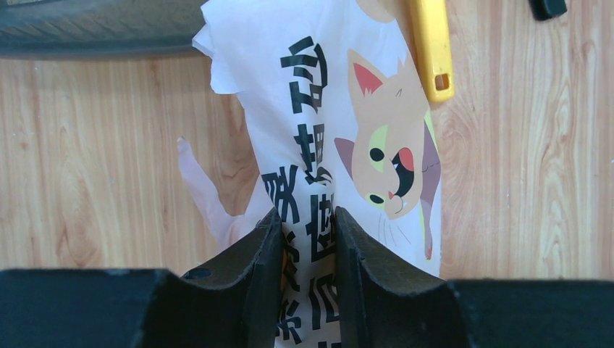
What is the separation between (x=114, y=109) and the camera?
320mm

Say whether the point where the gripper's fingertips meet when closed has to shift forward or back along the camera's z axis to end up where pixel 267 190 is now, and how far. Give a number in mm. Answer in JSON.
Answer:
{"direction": "back", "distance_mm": 25}

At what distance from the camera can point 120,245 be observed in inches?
12.96

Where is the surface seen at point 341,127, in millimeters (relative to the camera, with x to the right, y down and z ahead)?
(14, -23, 148)

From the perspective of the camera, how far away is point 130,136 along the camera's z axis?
319 mm

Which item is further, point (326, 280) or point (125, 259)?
point (125, 259)

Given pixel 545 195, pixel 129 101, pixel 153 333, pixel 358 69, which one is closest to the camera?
pixel 153 333

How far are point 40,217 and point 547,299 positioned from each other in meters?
0.451

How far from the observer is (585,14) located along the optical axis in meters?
0.250

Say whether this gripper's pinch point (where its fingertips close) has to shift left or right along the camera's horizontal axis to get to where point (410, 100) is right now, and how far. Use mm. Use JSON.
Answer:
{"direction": "right", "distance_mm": 55}

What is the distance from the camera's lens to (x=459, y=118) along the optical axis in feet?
0.884

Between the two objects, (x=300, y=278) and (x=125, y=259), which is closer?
(x=300, y=278)

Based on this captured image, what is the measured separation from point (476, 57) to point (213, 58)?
235 mm

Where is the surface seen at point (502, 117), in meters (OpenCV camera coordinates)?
(0.162, -0.051, 0.264)

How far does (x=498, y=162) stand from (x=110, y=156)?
37.5 cm

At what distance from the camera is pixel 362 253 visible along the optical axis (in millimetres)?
91

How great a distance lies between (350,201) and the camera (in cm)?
15.3

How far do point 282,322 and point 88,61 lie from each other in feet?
1.128

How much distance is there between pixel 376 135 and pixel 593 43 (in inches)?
9.00

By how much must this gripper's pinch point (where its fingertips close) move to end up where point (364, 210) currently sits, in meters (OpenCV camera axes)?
(0.028, 0.000, 0.009)

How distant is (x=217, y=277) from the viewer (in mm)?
70

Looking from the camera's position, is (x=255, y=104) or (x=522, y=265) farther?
(x=522, y=265)

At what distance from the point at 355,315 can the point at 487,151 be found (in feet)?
0.797

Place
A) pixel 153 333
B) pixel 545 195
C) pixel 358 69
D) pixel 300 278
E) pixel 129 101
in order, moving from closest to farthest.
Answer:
pixel 153 333, pixel 300 278, pixel 358 69, pixel 545 195, pixel 129 101

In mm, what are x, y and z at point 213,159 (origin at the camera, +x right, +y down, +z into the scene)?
(-97, -18, 307)

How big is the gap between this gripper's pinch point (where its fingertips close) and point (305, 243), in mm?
31

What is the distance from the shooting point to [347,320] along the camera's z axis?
3.72 inches
